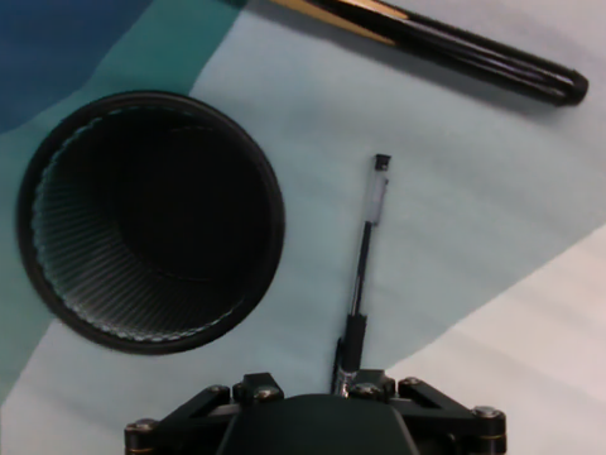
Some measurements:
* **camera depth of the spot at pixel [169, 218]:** 29.0 cm
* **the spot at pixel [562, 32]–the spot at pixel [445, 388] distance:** 19.6 cm
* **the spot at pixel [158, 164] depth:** 28.7 cm
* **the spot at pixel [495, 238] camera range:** 30.1 cm
